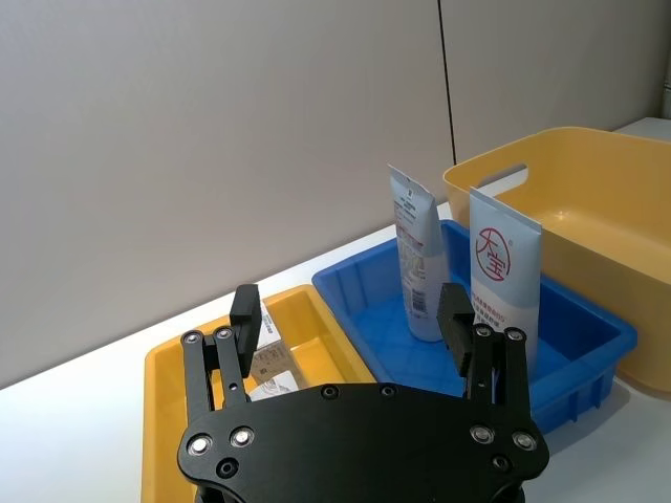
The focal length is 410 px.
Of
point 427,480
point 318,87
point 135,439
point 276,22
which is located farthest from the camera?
point 318,87

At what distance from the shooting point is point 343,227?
62.5 centimetres

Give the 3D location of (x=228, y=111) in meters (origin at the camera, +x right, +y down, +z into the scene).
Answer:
(-0.123, -0.163, 0.475)

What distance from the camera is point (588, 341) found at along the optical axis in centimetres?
34.6

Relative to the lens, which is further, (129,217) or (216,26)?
(129,217)

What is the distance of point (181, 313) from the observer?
1.825 feet

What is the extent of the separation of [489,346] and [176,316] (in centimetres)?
48.7

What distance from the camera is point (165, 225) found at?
0.50 m

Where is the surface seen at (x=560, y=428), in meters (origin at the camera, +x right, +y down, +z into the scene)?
(0.185, 0.144, 0.333)

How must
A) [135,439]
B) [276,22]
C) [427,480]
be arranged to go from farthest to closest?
[276,22]
[135,439]
[427,480]

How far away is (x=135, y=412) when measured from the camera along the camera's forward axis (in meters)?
0.44

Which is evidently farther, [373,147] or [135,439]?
[373,147]

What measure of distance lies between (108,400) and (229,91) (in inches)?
14.76

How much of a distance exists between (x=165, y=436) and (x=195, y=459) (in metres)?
0.29

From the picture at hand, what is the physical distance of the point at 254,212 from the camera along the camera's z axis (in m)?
0.54

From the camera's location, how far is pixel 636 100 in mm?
827

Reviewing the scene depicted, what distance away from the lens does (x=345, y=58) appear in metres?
0.51

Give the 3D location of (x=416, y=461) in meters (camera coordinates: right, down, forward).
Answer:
(0.021, 0.054, 0.106)

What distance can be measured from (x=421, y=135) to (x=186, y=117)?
340 mm

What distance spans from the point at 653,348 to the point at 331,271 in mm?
295

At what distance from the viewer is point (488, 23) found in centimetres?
58.7

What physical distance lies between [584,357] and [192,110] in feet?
1.46

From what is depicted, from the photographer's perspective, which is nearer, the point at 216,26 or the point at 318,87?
the point at 216,26
